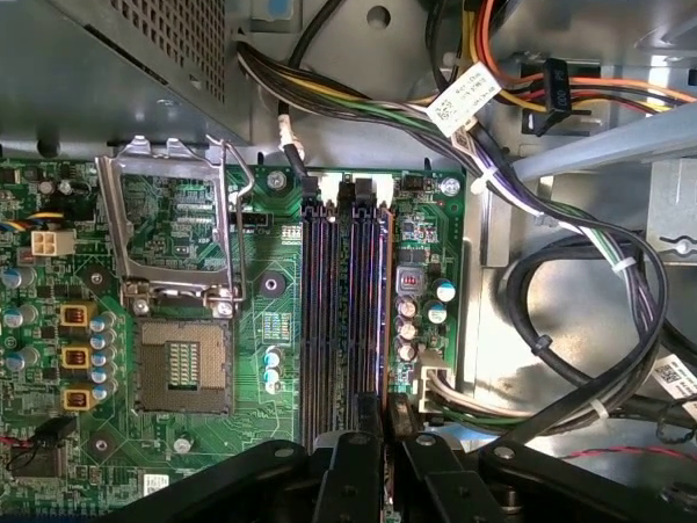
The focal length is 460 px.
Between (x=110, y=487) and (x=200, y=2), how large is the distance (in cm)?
20.3

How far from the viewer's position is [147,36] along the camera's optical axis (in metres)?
0.098

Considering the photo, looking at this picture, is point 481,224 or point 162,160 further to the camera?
point 481,224

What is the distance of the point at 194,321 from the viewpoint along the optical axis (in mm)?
196

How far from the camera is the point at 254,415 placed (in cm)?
20.2

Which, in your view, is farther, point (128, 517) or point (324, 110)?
point (324, 110)

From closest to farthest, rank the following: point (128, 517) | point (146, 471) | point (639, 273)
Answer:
point (128, 517), point (639, 273), point (146, 471)

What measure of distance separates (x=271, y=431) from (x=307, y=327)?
5.2 cm

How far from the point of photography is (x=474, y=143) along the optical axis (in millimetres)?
172

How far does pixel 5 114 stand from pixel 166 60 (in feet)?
0.258

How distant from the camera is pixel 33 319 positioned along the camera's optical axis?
0.646 feet

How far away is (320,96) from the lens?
18.4 cm

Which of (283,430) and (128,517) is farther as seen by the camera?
(283,430)

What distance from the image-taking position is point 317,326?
0.194 m

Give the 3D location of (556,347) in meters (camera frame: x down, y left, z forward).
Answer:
(0.040, -0.097, 0.213)

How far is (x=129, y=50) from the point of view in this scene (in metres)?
0.090

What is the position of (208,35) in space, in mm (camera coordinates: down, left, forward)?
(-69, 43, 139)

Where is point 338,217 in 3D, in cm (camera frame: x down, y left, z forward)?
(-1.8, 0.4, 18.6)

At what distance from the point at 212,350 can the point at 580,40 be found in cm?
19.0

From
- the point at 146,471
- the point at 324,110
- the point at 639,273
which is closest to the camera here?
the point at 639,273

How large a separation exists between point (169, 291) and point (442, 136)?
127mm

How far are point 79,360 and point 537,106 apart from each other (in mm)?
211

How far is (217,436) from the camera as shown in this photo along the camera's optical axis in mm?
203
